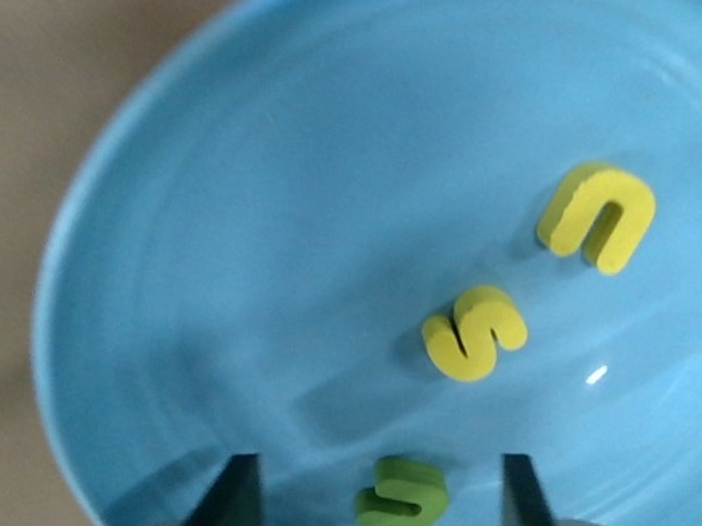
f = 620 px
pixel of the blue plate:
<305, 177>
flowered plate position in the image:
not in this picture
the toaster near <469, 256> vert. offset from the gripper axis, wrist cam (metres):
not in the image
